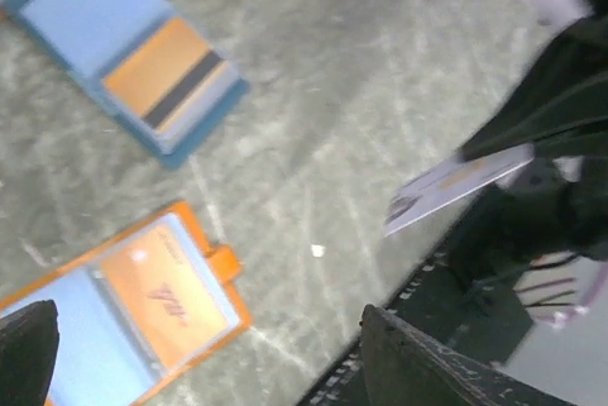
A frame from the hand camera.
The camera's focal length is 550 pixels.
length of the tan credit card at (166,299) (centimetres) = 9.0
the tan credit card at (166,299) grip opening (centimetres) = 5.3
